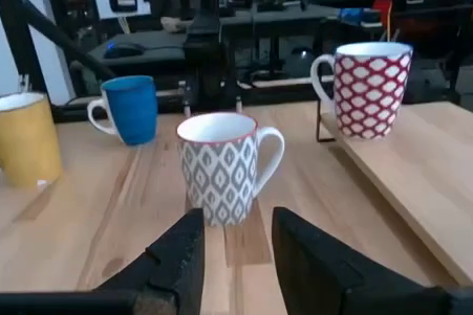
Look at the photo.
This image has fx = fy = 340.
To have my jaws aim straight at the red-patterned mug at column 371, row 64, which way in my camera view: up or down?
Up.

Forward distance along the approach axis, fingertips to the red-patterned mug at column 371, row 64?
29.5 cm.

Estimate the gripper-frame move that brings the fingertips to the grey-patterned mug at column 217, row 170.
Left 0.3 cm, then down 6.3 cm, then forward 20.8 cm.

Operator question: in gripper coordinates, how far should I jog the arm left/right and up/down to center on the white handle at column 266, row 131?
Right 4.9 cm, then down 3.7 cm.

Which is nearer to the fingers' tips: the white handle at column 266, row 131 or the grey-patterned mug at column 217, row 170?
The grey-patterned mug.

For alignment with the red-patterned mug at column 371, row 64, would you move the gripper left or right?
Right.

